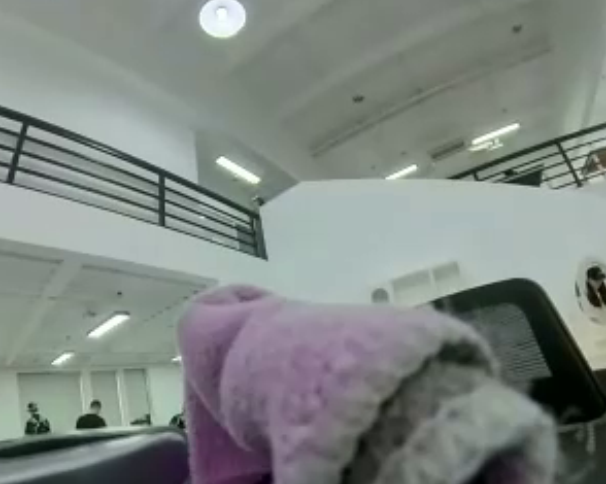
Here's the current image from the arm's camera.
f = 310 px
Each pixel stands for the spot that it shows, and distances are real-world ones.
the spot at pixel x=419, y=272 to the spot at pixel x=555, y=281 dist: 4.2 ft
depth reading for the spot at pixel x=475, y=68: 17.8 ft
spatial distance the spot at pixel x=266, y=215 to the spot at pixel x=405, y=149: 14.5 ft
proximity winner the spot at pixel x=555, y=281 vs the spot at pixel x=363, y=145: the spot at pixel x=555, y=281
the spot at pixel x=266, y=215 vs the spot at pixel x=405, y=149 nearer: the spot at pixel x=266, y=215
sensor-to-spot at pixel x=419, y=272 distance: 9.6 ft
the spot at pixel x=108, y=155 / the spot at pixel x=475, y=68 distance: 20.3 ft
